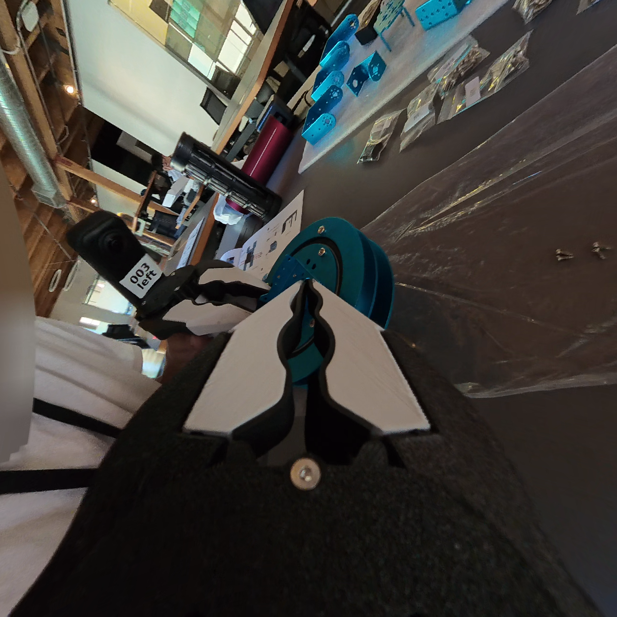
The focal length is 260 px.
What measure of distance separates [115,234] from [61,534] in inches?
9.18

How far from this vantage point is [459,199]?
0.628ft

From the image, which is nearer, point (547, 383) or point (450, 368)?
point (547, 383)

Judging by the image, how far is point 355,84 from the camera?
1.183 feet

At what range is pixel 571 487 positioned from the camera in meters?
0.107

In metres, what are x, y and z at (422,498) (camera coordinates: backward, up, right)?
(-0.048, -0.035, 0.021)

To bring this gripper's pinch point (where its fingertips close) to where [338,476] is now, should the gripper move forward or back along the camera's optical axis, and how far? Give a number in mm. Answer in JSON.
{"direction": "back", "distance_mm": 101}

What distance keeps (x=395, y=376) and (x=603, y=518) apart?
0.351 ft

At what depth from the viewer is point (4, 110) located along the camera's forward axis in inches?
131.10

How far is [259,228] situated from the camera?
1.731ft

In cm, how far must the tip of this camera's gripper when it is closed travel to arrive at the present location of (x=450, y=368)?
10.2

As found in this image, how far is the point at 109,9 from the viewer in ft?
12.128

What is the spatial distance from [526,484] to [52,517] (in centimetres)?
30.4

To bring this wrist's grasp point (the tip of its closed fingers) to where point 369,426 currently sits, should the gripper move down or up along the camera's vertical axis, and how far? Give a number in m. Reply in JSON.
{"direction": "down", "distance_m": 0.044}

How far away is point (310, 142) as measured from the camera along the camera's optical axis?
433mm

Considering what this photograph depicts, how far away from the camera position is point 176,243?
1872mm

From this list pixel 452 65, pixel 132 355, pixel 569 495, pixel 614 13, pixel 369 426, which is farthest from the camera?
pixel 132 355

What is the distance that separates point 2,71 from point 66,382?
4966 mm

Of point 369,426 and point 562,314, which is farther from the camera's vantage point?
point 562,314

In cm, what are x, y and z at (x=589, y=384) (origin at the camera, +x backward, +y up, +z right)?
(-11.2, -3.3, 12.2)

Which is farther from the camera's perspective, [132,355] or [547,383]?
[132,355]

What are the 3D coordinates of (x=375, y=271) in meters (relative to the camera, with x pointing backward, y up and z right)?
(-0.146, 0.021, 0.038)

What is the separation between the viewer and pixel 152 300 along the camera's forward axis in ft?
0.849

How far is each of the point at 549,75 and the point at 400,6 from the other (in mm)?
246

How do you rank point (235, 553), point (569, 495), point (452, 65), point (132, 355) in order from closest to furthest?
point (235, 553), point (569, 495), point (452, 65), point (132, 355)

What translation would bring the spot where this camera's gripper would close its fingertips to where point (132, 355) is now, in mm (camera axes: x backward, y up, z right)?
(-218, -82, -251)

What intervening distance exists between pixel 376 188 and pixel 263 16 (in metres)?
2.786
